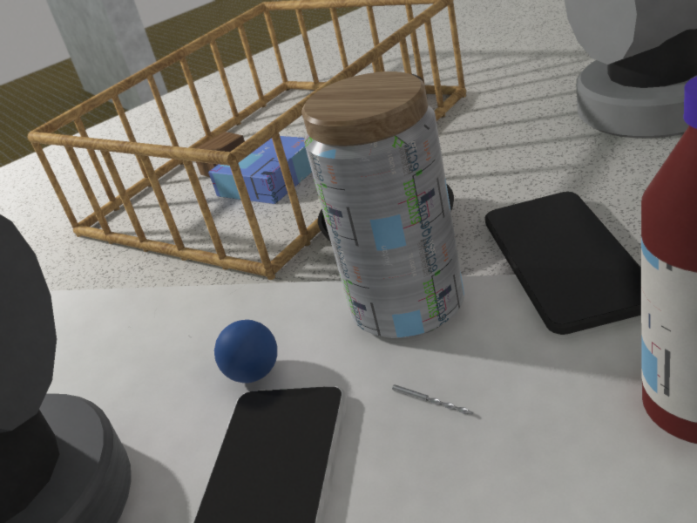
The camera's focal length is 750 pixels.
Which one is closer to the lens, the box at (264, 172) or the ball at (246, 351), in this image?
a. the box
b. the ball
b

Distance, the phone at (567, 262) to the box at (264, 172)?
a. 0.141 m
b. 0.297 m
b

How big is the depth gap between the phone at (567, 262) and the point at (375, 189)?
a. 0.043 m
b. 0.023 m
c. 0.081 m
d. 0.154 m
c

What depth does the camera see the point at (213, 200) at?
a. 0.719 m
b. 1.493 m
a

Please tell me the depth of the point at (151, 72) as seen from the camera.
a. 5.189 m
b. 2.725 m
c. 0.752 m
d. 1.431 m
c

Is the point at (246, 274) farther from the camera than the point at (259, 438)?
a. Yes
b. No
a

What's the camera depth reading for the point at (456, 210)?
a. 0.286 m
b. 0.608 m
b

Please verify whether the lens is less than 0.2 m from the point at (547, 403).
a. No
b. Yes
a

